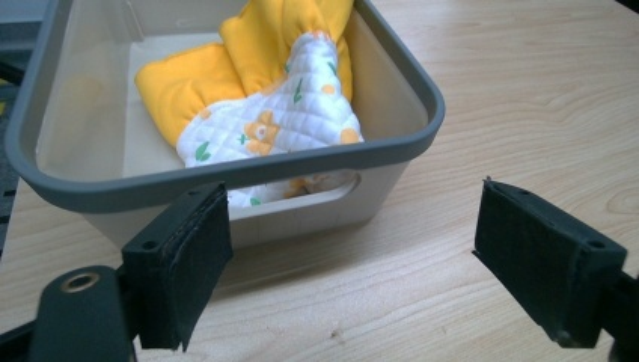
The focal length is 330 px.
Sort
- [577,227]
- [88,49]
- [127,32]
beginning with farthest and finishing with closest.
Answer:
[127,32] > [88,49] > [577,227]

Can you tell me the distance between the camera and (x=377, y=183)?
0.174 meters

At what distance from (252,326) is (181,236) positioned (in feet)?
0.415

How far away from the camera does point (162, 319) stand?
65mm

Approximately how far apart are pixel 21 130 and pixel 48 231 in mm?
99

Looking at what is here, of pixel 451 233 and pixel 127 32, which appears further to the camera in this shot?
pixel 127 32

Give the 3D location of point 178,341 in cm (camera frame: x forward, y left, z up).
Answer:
(6.7, 2.9, -3.3)

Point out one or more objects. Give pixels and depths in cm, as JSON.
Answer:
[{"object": "cloth", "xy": [278, 127], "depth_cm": 20.1}]

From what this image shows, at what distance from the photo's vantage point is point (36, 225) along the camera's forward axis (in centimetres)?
19.8

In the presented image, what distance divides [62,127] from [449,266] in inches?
9.10

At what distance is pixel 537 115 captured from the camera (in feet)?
1.060

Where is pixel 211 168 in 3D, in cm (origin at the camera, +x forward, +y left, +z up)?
(12.6, 4.2, 0.5)

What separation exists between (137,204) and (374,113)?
0.540 feet

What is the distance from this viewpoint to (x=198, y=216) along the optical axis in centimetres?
7.9

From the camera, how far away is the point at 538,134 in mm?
305

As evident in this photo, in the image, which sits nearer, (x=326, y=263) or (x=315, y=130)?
(x=315, y=130)

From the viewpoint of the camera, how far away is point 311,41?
187mm

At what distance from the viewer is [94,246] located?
0.194 m
